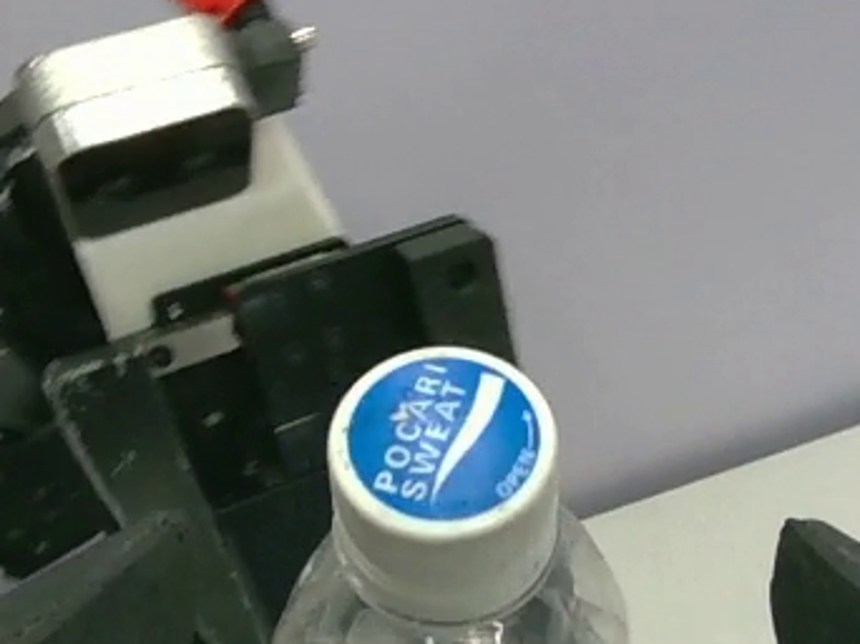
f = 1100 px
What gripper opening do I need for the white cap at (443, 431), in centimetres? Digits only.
2.9
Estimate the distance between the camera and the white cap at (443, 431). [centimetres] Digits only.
14.3
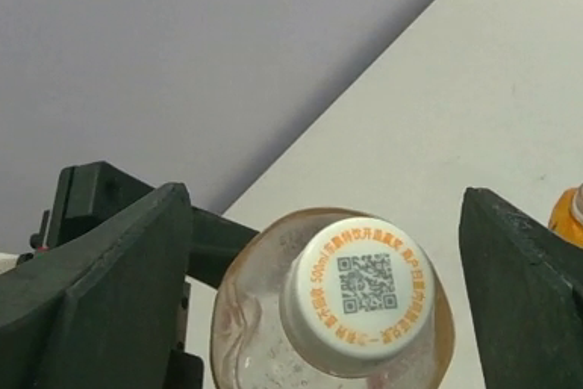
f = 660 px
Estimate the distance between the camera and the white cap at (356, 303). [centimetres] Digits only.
13.8
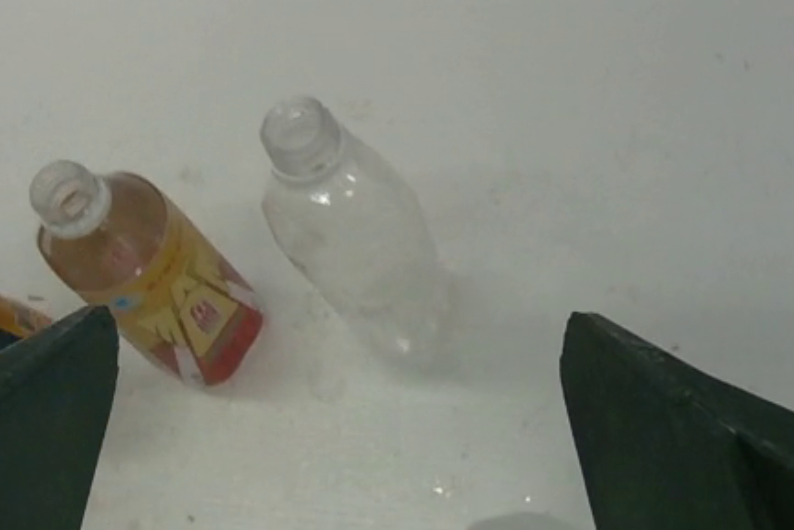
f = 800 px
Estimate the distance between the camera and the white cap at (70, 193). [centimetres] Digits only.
33.1
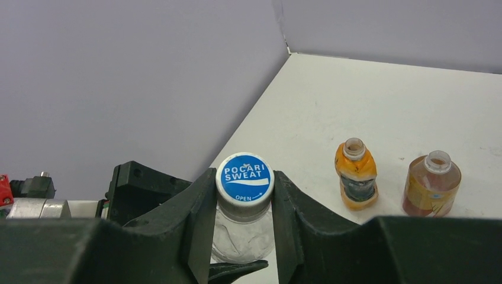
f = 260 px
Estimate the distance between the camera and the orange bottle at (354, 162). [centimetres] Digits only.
38.6
